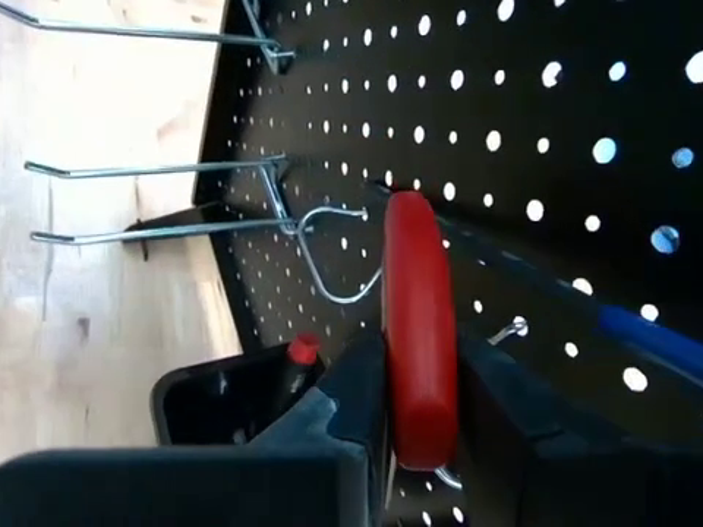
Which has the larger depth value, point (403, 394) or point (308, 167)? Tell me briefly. Point (308, 167) is more distant.
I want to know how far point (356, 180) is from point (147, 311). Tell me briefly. Estimated: 0.260 meters.
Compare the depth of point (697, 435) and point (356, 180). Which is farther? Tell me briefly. Point (356, 180) is the more distant one.
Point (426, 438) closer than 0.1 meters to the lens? Yes.
